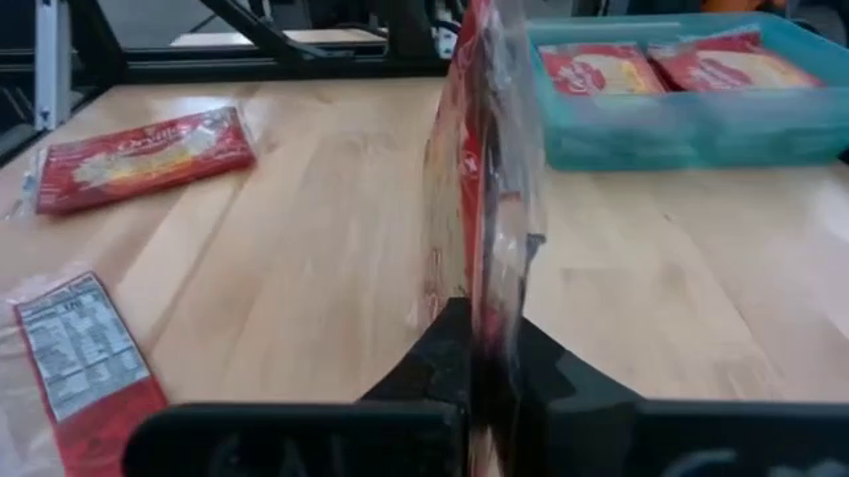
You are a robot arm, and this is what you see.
[request] what sideways move puts the gripper in line with the teal basket at (x=779, y=126)? Answer in a sentence.
[reply] To line the gripper up with the teal basket at (x=779, y=126), it needs to move 242 millimetres right.
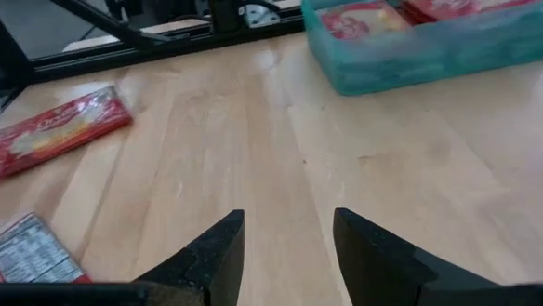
[request] what sideways move puts the gripper in line with the red popcorn packet at (x=33, y=140)? Answer in a sentence.
[reply] To line the gripper up with the red popcorn packet at (x=33, y=140), it needs to move 277 millimetres left.
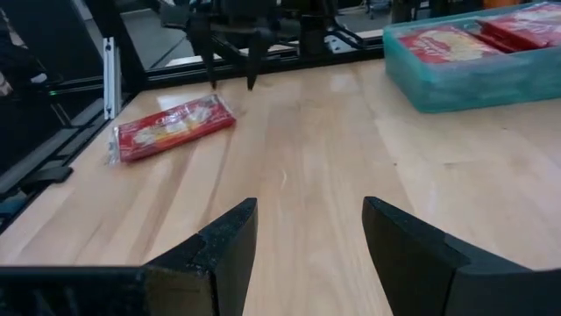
[request] what sideways move puts the gripper in line with the red popcorn packet at (x=146, y=136)? Answer in a sentence.
[reply] To line the gripper up with the red popcorn packet at (x=146, y=136), it needs to move 200 millimetres left.
